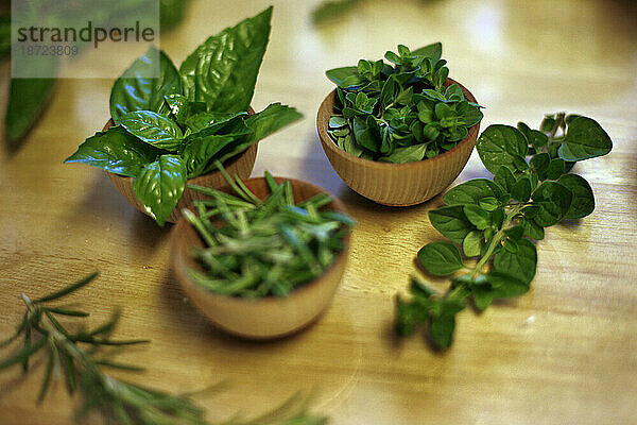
Between the oregano sprig @ (502, 219) and the wooden bowl @ (264, 307), the lens is nearest to the wooden bowl.
For the wooden bowl @ (264, 307), the width is 57 mm.
From the image, the width of the oregano sprig @ (502, 219) is estimated at 42 mm.
